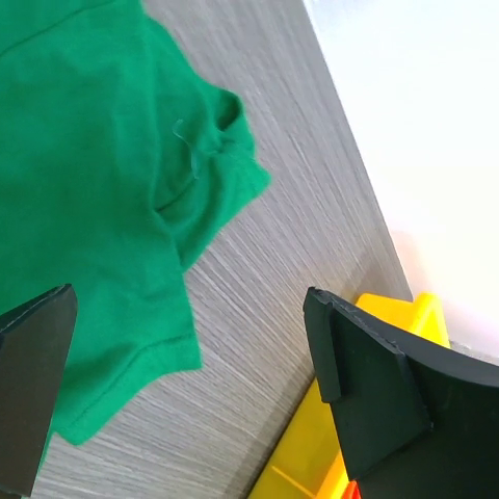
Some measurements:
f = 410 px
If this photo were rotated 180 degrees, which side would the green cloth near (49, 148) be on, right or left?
right
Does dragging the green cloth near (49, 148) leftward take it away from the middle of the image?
yes
